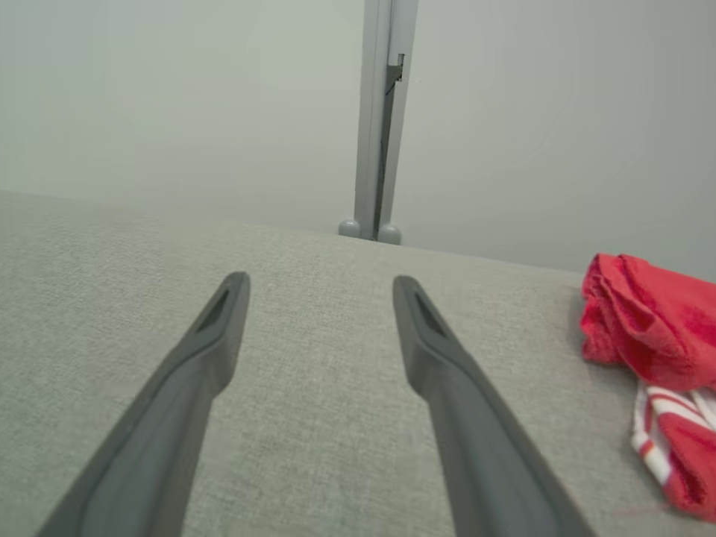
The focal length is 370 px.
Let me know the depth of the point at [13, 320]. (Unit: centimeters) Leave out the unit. 20.9
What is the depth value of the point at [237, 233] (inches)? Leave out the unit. 13.3
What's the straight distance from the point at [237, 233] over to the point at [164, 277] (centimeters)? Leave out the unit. 9.2
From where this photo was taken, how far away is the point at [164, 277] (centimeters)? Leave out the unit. 26.1
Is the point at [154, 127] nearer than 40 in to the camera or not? Yes.
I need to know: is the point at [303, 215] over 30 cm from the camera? Yes.
